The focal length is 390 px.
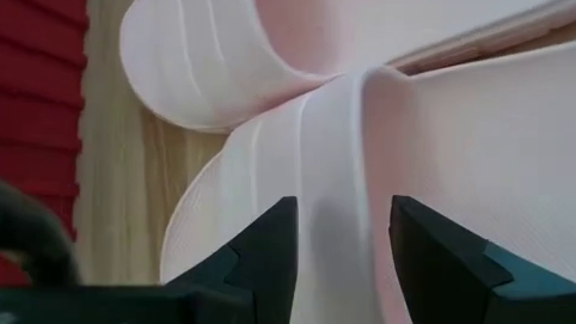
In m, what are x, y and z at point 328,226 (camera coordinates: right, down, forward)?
(0.013, 0.020, 0.121)

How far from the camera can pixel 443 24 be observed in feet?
0.452

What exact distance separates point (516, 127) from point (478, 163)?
0.66 inches

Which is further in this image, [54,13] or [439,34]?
[54,13]

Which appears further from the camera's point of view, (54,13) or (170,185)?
(54,13)

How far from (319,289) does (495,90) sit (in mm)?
89

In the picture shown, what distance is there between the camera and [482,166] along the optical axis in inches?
4.95

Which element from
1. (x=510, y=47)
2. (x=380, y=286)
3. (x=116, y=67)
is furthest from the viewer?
(x=116, y=67)

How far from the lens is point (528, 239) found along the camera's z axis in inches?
4.58

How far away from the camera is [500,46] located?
13.3 centimetres

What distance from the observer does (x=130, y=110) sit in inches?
10.35

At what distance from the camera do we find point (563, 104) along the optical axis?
11.6cm

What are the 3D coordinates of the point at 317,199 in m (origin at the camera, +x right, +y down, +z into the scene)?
(0.010, 0.012, 0.125)

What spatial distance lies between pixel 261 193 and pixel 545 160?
9.5cm

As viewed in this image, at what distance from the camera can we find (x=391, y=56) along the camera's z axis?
0.481 feet

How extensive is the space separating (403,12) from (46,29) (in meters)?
0.249

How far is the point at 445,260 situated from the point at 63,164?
276mm

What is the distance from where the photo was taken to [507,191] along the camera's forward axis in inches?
4.77

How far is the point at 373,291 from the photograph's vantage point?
109mm

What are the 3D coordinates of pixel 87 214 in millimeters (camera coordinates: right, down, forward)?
(-135, 35, 271)

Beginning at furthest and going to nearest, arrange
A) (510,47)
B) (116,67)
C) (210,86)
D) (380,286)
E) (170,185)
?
(116,67) → (170,185) → (210,86) → (510,47) → (380,286)

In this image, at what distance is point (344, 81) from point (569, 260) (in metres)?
0.087

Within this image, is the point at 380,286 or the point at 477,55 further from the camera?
the point at 477,55
